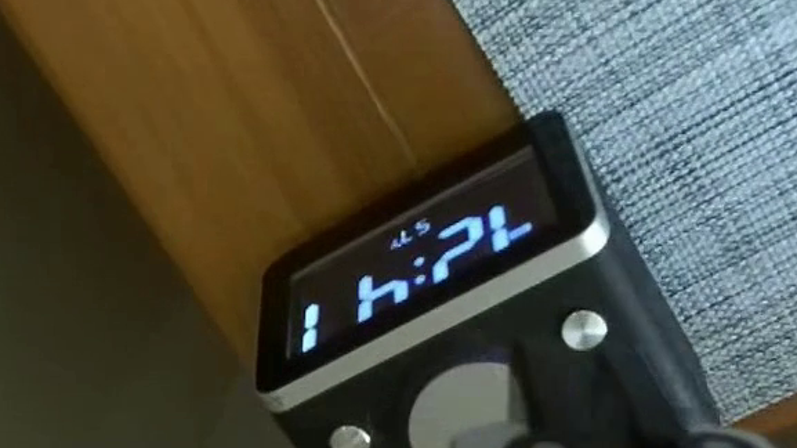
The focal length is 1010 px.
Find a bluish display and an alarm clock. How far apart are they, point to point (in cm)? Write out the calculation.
Bluish display: pixel (420, 256), depth ≈ 26.8 cm
Alarm clock: pixel (481, 273), depth ≈ 24.8 cm
Offset in the image plane ≈ 1.5 cm
Depth offset = 26.8 − 24.8 = 2.0 cm
Distance = √(offset in the image plane² + depth offset²) = √(1.5² + 2.0²) = 2.5 cm
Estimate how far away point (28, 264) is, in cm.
64.0
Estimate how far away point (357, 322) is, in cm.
26.2
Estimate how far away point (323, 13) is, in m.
0.280
